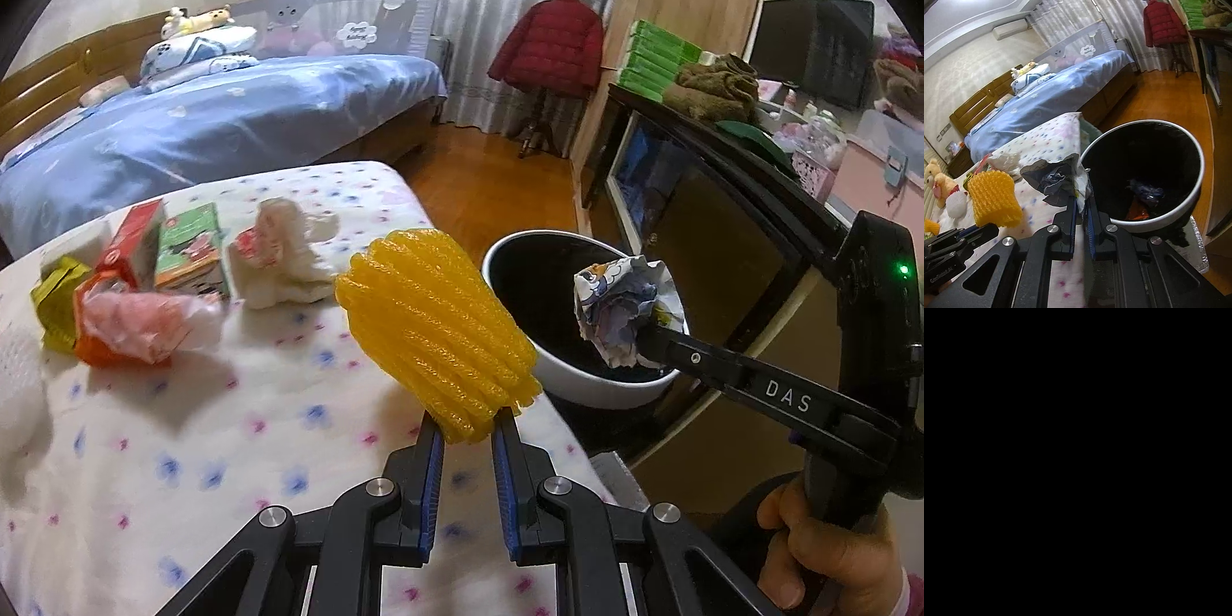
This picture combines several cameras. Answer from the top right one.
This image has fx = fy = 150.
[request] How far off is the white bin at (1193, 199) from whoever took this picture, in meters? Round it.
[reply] Roughly 0.12 meters from the viewpoint.
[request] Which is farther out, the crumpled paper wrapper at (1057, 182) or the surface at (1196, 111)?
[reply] That's the surface at (1196, 111).
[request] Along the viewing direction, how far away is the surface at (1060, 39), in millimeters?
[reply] It's roughly 2107 millimeters from the lens.
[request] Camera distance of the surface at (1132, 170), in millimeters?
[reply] The depth is 292 millimeters.
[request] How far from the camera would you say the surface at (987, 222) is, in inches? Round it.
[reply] I'd say 5 inches.
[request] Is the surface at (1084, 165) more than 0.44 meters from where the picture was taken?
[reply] No
